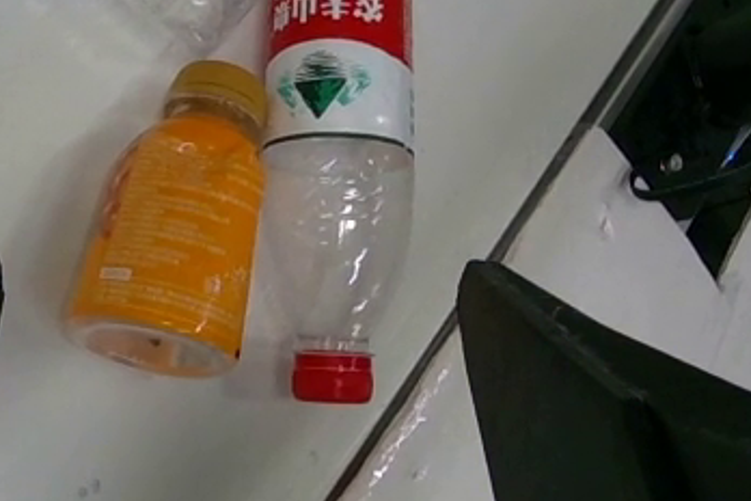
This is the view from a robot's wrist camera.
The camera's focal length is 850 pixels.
Quick question, how long is the orange bottle, in inches? Reply in plain English.
=> Somewhere around 4.8 in.
check: width of the orange bottle < 1 in?
=> No
What's the range from the camera to the orange bottle, in inches? Reply in plain English.
=> That's 10.9 in.
